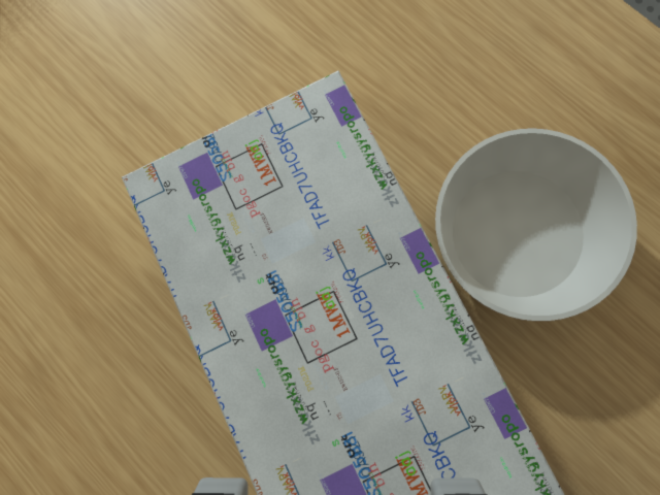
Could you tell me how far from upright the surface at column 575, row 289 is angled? 23 deg
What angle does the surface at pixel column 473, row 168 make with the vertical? 21 deg
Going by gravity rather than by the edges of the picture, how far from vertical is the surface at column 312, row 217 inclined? 90 deg
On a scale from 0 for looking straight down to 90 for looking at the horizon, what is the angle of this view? 10 deg
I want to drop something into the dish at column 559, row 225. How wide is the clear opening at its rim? 9.8 cm
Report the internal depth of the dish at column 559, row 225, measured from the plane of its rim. 3.2 cm
